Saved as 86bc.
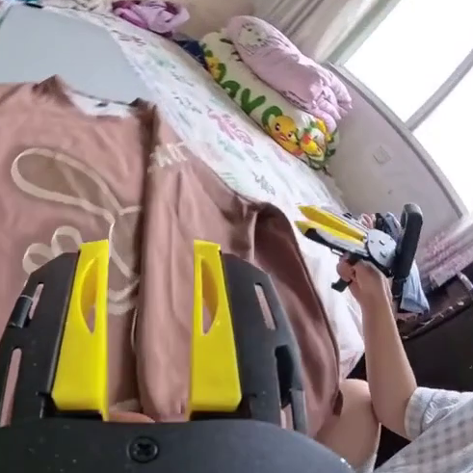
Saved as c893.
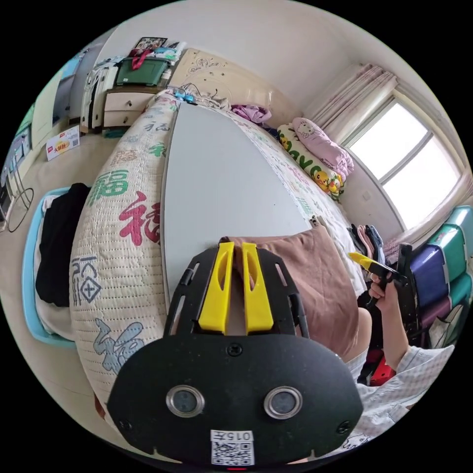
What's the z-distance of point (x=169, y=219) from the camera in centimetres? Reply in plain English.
Approximately 21.5 cm.
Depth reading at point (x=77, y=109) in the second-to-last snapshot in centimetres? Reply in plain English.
Roughly 44.2 cm.
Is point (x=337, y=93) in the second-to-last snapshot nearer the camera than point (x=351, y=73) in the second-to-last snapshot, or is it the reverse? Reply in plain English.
It looks like point (x=337, y=93) in the second-to-last snapshot is nearer.
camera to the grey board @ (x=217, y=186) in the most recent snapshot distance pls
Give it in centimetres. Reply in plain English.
Estimated at 32.3 cm.
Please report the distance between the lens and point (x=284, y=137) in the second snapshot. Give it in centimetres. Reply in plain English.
Its depth is about 135.2 cm.
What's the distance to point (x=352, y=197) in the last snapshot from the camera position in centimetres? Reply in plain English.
It's roughly 138.0 cm from the lens.
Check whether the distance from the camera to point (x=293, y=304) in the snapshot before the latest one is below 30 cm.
no
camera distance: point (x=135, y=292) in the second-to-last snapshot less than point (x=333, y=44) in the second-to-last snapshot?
yes
